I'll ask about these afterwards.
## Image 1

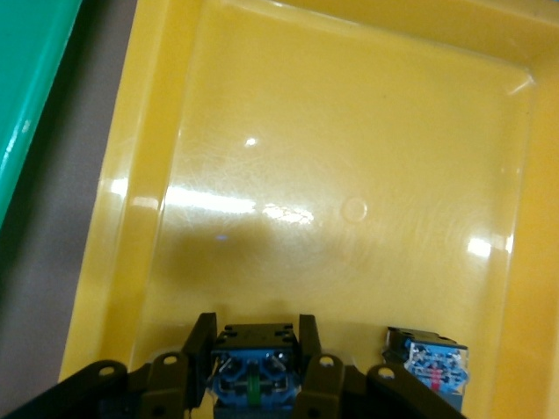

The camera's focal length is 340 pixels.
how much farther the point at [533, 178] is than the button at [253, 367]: 0.081 meters
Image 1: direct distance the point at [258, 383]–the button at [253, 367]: 0.007 meters
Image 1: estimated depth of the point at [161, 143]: 0.178 meters
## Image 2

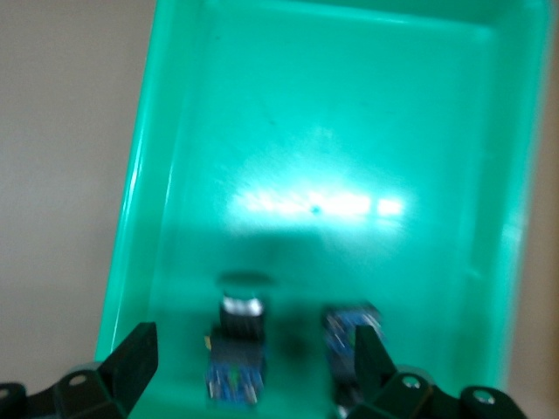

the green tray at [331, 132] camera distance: 0.238 meters
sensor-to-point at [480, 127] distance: 0.233 meters
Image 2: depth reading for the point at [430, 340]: 0.229 meters
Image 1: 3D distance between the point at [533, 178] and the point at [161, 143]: 0.227 meters
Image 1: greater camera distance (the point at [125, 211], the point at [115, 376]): the point at [125, 211]
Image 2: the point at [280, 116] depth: 0.239 meters
